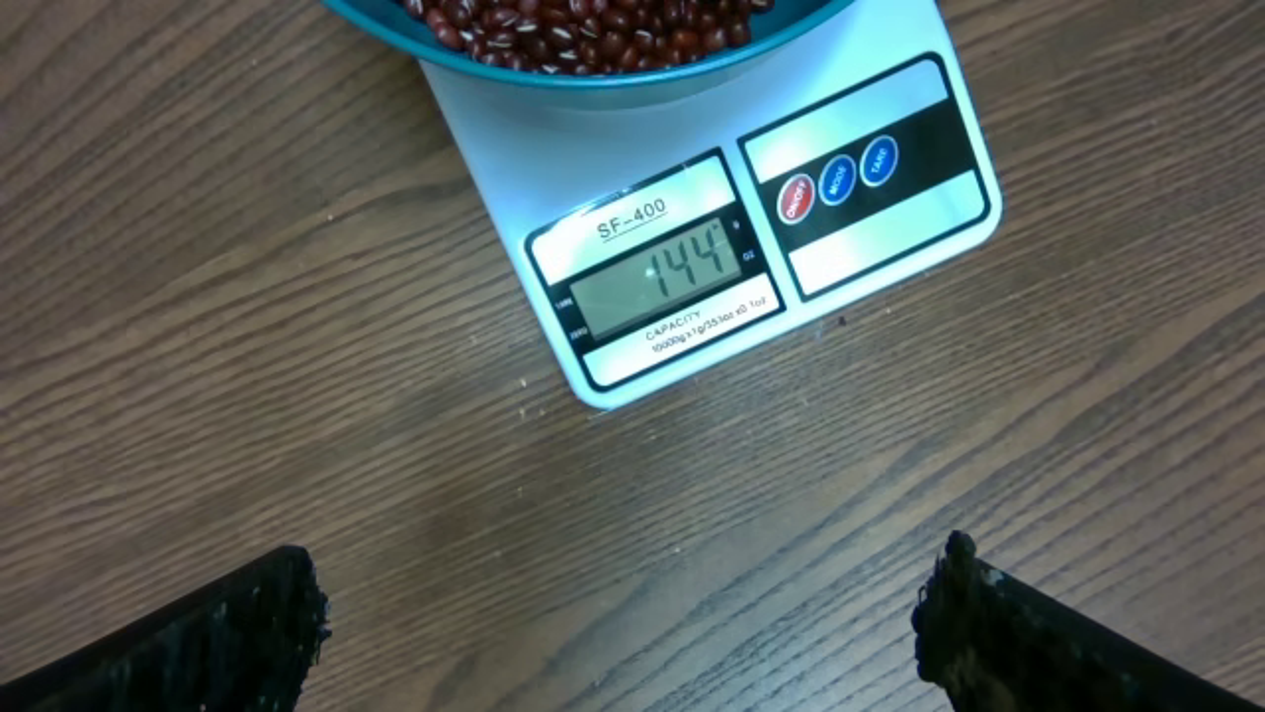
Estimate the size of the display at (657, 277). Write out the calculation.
True size ≈ 5.2 cm
Edges: (581, 311), (730, 245)
Size in the image = √((730 − 581)² + (311 − 245)²) = 163 px
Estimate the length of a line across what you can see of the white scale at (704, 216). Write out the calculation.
True size ≈ 15.2 cm
Edges: (505, 244), (952, 48)
Size in the image = √((952 − 505)² + (244 − 48)²) = 488 px
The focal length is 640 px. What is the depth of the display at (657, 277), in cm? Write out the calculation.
Distance = focal length × true size / size in the image = 640 × 5.2 / 163 = 20.4 cm
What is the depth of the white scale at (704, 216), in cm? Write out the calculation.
Distance = focal length × true size / size in the image = 640 × 15.2 / 488 = 19.9 cm
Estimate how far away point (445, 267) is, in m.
0.222
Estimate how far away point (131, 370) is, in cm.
22.4
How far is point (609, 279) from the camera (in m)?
0.205
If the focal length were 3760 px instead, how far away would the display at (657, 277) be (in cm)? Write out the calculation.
Distance = focal length × true size / size in the image = 3760 × 5.2 / 163 = 120.0 cm
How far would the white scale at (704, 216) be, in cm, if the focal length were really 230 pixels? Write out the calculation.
Distance = focal length × true size / size in the image = 230 × 15.2 / 488 = 7.2 cm
